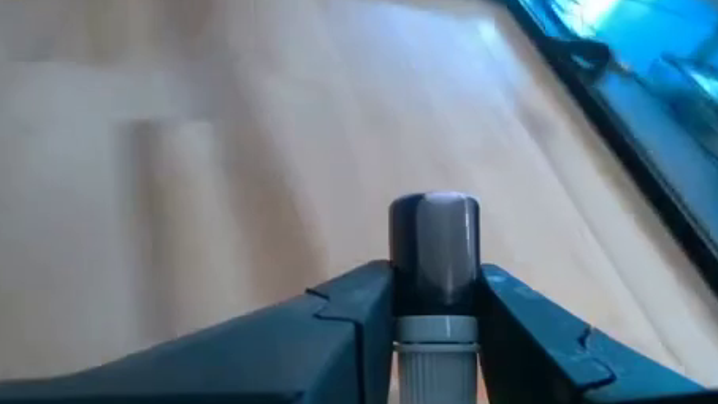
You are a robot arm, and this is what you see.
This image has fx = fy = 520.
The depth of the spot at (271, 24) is fifteen inches.
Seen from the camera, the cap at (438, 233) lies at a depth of four inches.
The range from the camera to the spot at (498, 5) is twenty-two inches.
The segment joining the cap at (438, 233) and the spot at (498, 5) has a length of twenty-one inches.
